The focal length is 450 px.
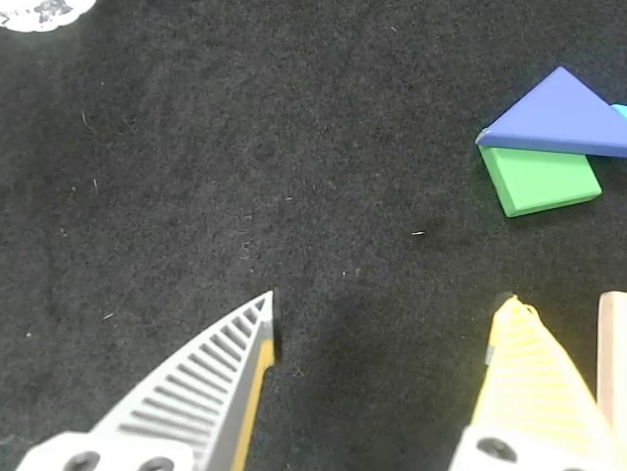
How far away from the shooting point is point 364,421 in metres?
0.150

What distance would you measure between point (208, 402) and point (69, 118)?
5.54 inches

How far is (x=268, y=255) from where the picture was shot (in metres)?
0.164

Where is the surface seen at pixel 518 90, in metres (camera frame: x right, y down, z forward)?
(0.085, -0.060, 0.190)

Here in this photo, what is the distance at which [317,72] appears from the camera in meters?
0.188

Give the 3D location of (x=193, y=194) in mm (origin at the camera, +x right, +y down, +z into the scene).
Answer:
(-46, -15, 170)

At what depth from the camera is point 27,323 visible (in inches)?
6.06

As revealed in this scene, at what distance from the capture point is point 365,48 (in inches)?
7.58

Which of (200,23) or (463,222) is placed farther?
(200,23)

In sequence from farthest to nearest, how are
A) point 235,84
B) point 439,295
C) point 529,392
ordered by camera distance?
point 235,84, point 439,295, point 529,392

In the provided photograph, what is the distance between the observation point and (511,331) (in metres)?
0.115

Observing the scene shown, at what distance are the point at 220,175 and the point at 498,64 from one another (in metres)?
0.126

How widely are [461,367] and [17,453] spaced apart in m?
0.149

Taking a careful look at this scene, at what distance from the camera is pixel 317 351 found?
0.511 feet

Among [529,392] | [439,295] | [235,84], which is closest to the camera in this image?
[529,392]

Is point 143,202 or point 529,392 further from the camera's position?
point 143,202

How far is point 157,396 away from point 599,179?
17.6 centimetres

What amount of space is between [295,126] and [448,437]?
0.410ft

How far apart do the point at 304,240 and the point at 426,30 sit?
109mm

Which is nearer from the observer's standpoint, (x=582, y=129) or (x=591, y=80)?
(x=582, y=129)

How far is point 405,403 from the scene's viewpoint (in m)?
0.153

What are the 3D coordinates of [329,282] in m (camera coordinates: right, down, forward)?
(0.006, 0.017, 0.162)

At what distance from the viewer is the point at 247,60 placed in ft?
0.617
